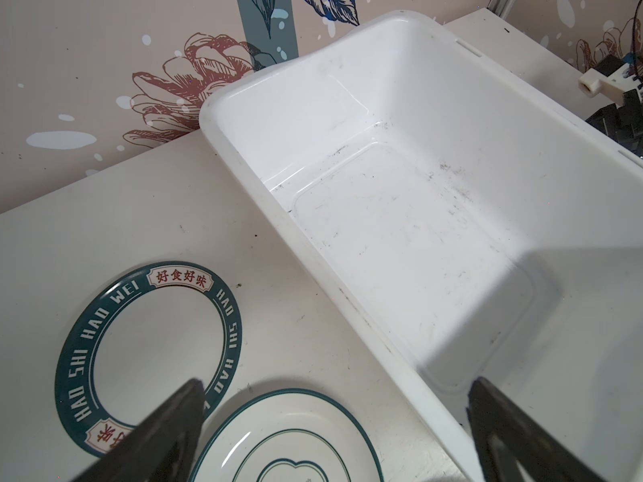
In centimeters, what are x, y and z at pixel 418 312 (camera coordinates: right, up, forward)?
(12.0, -8.2, 32.8)

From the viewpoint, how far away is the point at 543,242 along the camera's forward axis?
0.341 meters

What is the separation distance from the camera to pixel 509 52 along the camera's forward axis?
1.831 feet

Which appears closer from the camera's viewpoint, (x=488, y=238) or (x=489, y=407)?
(x=489, y=407)

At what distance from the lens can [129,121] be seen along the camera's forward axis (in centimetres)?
40.3

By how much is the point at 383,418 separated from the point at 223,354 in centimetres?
18.3

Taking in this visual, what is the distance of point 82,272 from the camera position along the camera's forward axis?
0.349 m

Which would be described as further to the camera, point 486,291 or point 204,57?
point 204,57

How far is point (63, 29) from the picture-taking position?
0.305 m

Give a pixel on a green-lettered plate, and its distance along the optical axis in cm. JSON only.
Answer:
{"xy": [147, 358], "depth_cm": 30.8}

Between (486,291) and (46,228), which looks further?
(46,228)

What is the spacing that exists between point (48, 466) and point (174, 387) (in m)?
0.117

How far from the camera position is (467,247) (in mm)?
364

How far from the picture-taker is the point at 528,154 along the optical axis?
1.006ft

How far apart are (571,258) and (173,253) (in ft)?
1.653

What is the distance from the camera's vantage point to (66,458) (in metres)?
0.275

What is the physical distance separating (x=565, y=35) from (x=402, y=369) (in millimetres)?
826

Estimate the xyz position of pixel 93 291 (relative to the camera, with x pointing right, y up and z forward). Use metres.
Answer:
(-0.270, -0.056, 0.340)
